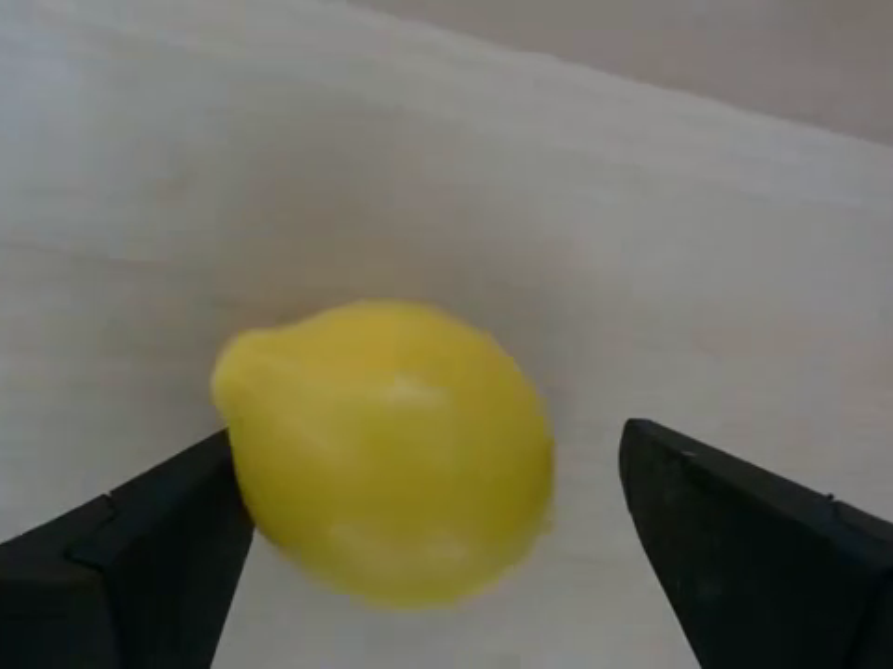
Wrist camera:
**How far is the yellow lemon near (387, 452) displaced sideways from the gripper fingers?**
left: 7 mm

